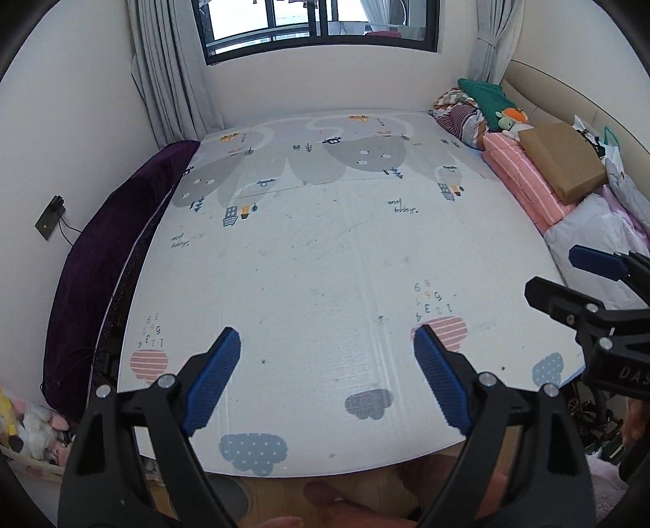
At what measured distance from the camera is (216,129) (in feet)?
4.584

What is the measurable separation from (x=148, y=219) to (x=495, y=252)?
1.366 metres

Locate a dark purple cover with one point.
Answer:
(109, 252)

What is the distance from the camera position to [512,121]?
2.868 feet

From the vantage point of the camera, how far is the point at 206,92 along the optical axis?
1.152m

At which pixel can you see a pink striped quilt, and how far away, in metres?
[524,178], 0.770 metres

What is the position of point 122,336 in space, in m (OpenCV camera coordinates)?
(-0.718, 0.258, 0.635)

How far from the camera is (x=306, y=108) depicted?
1.421 m

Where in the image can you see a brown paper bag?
(562, 161)

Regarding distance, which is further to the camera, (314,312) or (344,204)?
(344,204)

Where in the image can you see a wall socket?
(50, 217)

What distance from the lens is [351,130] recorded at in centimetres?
122.2

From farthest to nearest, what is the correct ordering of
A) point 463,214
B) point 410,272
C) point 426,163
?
point 426,163
point 463,214
point 410,272

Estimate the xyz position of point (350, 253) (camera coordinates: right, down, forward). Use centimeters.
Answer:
(7.0, -3.0, 72.5)

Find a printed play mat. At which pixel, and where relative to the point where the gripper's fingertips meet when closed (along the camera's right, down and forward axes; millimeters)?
(325, 252), offset (-3, -67, 601)

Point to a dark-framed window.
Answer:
[320, 29]

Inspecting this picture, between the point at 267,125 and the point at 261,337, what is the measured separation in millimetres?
1298

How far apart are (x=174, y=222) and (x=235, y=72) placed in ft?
3.482

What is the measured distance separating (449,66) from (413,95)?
0.367 meters

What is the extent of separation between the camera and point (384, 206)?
832mm

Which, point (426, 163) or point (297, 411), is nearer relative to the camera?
point (297, 411)

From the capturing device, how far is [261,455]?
41.4cm

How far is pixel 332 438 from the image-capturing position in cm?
43.9
